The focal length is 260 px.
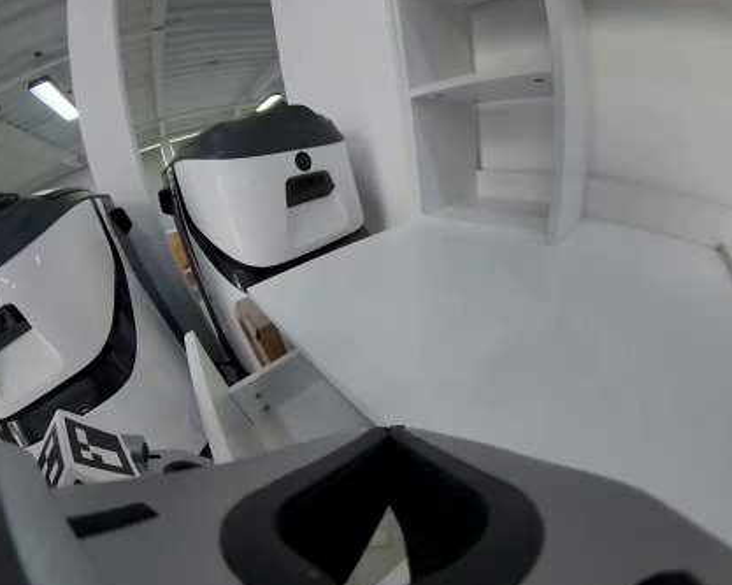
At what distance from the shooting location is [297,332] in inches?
10.20

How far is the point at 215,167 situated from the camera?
585 millimetres

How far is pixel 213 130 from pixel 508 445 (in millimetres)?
822

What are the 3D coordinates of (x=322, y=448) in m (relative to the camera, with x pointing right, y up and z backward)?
(-0.017, -0.056, -0.088)

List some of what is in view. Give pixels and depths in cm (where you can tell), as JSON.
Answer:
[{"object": "white desk", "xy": [610, 362], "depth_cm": 14.5}, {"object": "ceiling strip lamp", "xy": [51, 99]}]

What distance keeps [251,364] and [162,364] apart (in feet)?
0.959

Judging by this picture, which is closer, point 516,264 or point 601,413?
point 601,413

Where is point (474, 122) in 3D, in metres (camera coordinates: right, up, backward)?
(0.253, 0.412, -0.545)

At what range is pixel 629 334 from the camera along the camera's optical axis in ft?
0.527

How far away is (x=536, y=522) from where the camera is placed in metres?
0.040

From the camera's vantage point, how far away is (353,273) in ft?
1.191

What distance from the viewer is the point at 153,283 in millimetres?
916

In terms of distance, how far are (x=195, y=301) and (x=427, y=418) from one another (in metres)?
1.384

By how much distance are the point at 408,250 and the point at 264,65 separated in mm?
4636

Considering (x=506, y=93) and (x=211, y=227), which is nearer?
(x=506, y=93)

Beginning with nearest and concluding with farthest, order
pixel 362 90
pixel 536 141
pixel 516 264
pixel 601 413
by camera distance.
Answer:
1. pixel 601 413
2. pixel 516 264
3. pixel 536 141
4. pixel 362 90

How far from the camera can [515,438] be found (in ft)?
0.402

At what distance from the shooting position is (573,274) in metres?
0.259
